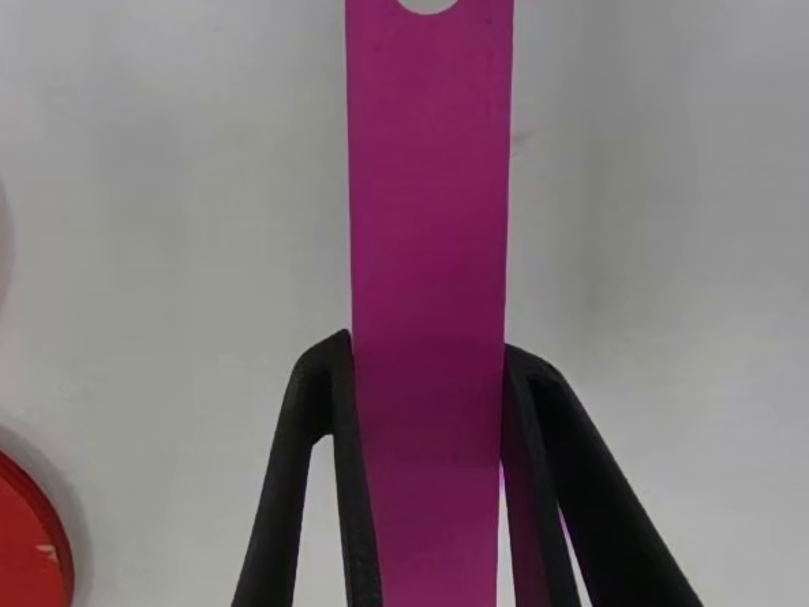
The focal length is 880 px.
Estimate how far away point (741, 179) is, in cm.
17.7
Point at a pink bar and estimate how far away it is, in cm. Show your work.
Pixel: (430, 63)
Edge pixels: (355, 356), (502, 356)
Size in pixels = 502 - 355 = 147 px
Physical size ≈ 1.9 cm
Distance from the camera = focal length × physical size / size in pixels = 880 × 1.9 / 147 = 11.4 cm
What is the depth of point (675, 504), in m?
0.200
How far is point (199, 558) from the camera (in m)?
0.206
